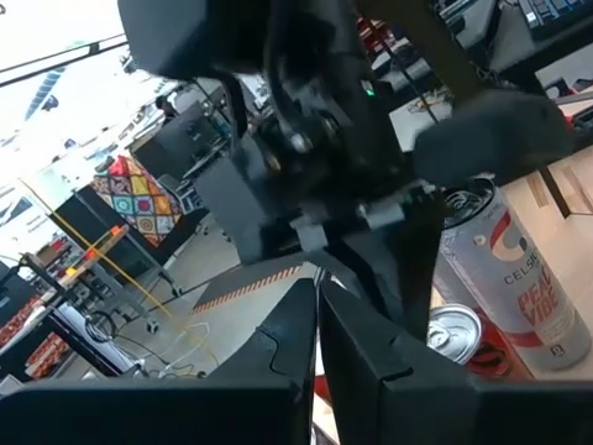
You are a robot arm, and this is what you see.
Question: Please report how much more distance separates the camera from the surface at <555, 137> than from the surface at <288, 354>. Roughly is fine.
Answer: ~9 centimetres

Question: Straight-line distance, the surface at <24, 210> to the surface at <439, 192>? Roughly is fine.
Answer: ~507 centimetres

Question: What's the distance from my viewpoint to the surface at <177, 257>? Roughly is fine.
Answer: ~557 centimetres

